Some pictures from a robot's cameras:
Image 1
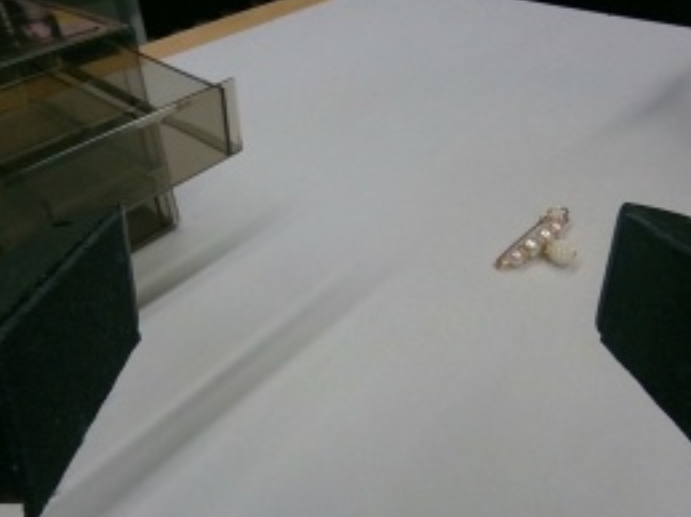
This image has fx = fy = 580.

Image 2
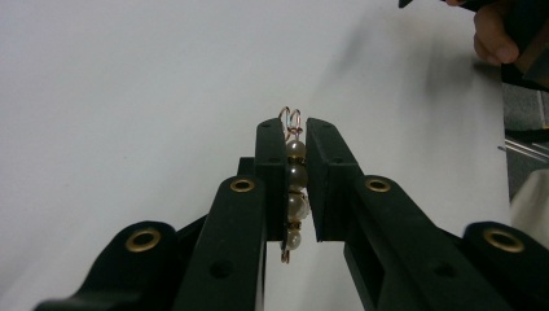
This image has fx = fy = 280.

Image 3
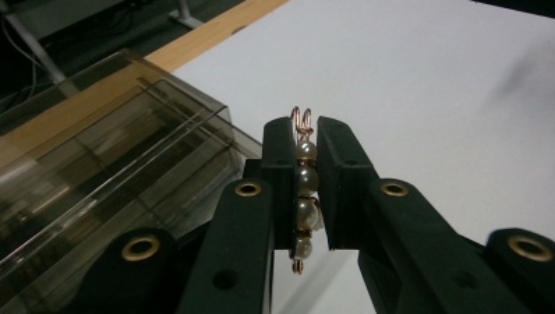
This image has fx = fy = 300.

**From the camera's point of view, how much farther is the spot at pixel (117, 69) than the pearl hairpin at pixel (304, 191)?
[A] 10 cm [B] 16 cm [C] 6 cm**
B

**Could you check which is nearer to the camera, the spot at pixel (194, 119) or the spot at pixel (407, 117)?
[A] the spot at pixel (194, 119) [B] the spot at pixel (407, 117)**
A

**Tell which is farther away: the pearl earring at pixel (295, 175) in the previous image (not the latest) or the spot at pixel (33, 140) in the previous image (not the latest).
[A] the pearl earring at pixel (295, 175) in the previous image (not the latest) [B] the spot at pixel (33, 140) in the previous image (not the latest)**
B

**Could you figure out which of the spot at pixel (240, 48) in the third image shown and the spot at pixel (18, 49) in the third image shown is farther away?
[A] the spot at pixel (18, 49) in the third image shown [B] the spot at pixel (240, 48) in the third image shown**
A

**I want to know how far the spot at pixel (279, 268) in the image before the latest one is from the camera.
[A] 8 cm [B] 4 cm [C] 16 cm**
C

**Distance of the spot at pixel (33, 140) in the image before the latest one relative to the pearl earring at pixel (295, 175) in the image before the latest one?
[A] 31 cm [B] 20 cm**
B

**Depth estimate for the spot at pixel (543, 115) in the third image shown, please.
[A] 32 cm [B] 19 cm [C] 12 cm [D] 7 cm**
A

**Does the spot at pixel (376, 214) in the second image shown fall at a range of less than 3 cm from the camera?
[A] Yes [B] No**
B

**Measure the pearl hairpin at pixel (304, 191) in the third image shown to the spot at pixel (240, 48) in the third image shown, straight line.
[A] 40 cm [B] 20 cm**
A

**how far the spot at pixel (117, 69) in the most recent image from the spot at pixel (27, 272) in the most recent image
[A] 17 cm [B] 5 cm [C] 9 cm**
A

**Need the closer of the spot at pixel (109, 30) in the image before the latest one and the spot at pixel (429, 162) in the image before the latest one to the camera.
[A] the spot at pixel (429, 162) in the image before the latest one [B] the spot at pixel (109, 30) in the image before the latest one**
A

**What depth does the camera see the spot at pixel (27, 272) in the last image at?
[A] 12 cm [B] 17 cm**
B

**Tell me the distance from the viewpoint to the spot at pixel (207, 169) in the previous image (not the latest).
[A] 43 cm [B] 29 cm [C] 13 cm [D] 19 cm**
D

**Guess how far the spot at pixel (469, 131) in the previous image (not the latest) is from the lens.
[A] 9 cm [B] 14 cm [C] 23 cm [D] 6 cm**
C

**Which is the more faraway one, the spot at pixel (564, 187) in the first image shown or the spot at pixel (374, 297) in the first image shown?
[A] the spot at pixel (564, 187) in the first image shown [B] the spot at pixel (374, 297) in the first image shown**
A

